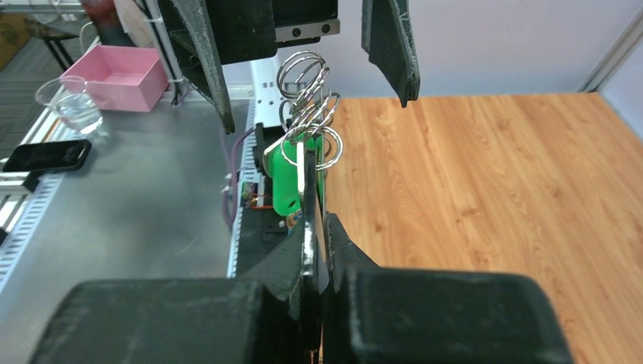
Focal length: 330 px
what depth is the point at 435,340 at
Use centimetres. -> 3 cm
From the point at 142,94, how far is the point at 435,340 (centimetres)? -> 79 cm
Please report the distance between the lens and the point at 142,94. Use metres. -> 0.69 m
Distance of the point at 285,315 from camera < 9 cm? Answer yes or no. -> yes
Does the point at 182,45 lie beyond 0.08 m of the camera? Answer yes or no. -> yes
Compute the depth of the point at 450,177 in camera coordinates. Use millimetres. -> 620 mm
